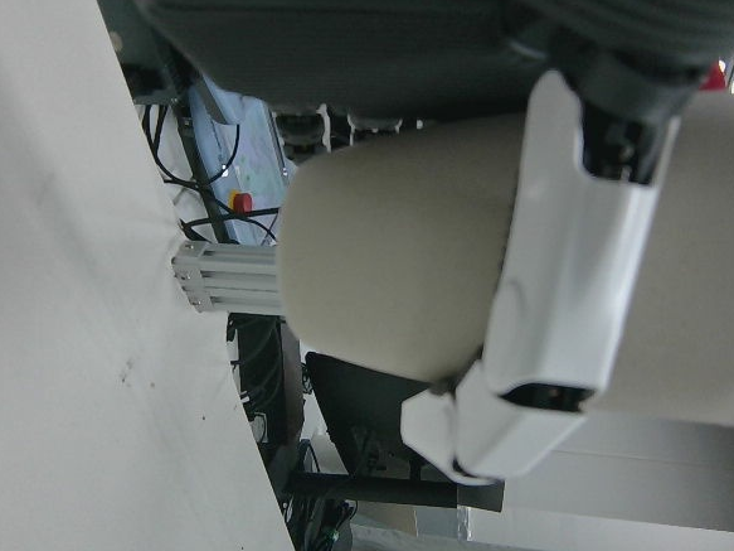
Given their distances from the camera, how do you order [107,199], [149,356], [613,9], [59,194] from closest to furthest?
[613,9] → [59,194] → [107,199] → [149,356]

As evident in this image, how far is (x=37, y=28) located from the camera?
1.205 feet

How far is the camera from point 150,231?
502 millimetres

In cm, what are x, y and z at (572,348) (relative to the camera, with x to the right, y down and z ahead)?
(2.9, 1.0, 8.2)

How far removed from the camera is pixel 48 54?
378mm

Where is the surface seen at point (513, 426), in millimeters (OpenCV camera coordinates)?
(23, 24, 92)

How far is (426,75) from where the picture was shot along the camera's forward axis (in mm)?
87

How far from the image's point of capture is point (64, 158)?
400 mm

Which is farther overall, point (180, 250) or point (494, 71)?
point (180, 250)

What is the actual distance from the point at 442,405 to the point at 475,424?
0.012 meters

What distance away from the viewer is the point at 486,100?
0.097 meters

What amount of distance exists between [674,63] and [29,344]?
1.345 ft

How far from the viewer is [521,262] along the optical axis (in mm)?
84

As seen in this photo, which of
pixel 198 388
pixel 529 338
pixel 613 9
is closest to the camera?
pixel 613 9

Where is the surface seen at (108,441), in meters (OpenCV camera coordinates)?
(-0.204, 0.131, 0.466)

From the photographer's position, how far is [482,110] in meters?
0.101

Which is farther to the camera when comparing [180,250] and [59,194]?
[180,250]

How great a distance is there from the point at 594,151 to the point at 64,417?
0.435 metres

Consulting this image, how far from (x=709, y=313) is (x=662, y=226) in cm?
1.6

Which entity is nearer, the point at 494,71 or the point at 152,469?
the point at 494,71

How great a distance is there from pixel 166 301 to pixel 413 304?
46.7cm

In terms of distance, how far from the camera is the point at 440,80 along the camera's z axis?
0.089 m
